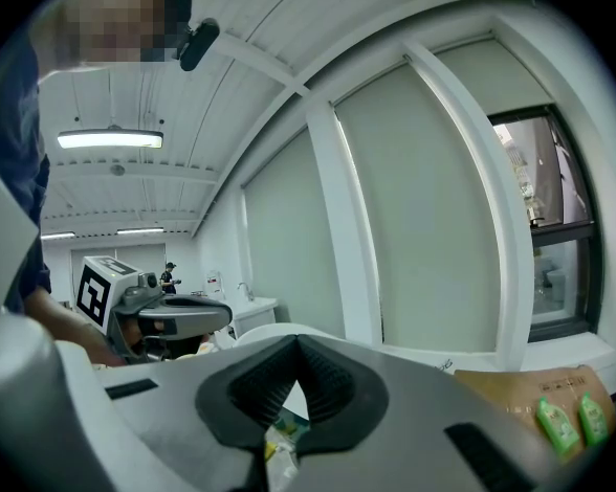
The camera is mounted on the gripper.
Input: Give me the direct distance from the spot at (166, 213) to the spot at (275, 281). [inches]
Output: 127.9 in
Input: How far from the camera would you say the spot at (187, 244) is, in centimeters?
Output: 389.3 cm
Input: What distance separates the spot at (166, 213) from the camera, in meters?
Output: 2.822 m
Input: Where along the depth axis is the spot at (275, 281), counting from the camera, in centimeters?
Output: 173.8 cm
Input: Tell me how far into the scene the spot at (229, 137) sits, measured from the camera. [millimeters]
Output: 1603 mm
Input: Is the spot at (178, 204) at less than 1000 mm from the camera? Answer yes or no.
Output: no
